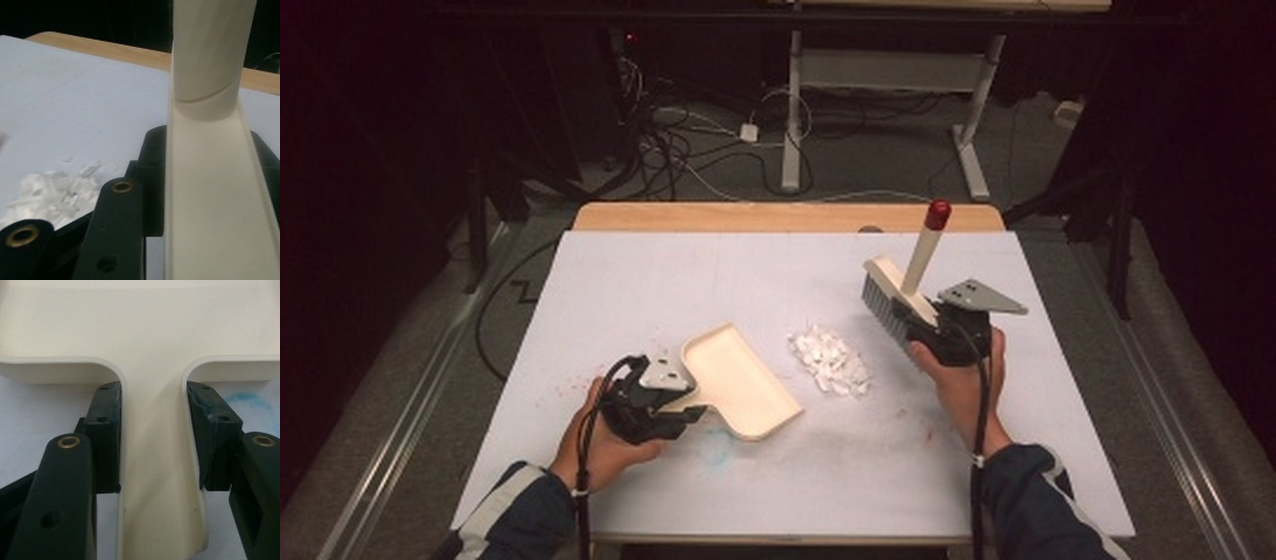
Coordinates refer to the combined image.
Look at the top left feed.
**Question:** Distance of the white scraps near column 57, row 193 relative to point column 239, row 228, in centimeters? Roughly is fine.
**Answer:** A string stretched from point column 239, row 228 to the white scraps near column 57, row 193 would measure 17 centimeters.

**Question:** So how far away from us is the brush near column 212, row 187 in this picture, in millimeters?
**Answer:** The estimated depth of the brush near column 212, row 187 from the camera is 73 millimeters.

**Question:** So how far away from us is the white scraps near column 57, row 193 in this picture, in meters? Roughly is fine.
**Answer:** The distance from the camera to the white scraps near column 57, row 193 is 0.20 meters.

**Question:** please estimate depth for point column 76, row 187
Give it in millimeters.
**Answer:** The camera sees point column 76, row 187 at a depth of 223 millimeters.

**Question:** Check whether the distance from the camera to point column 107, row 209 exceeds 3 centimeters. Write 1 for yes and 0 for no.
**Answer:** 1

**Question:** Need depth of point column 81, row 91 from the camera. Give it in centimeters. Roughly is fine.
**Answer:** Seen from the camera, point column 81, row 91 lies at a depth of 35 centimeters.

